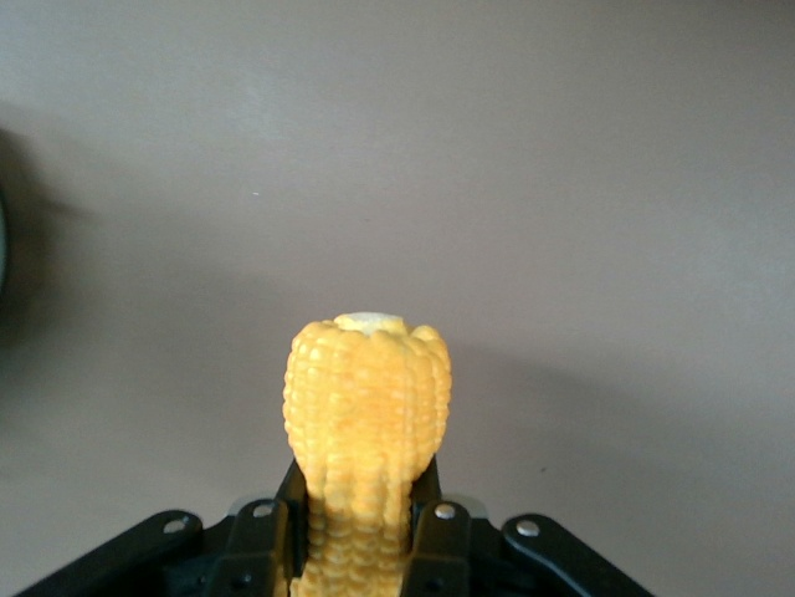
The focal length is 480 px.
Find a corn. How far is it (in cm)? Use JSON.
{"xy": [367, 411], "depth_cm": 12.7}
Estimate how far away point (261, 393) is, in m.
0.351
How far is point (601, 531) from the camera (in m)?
0.336
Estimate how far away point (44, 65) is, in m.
0.338
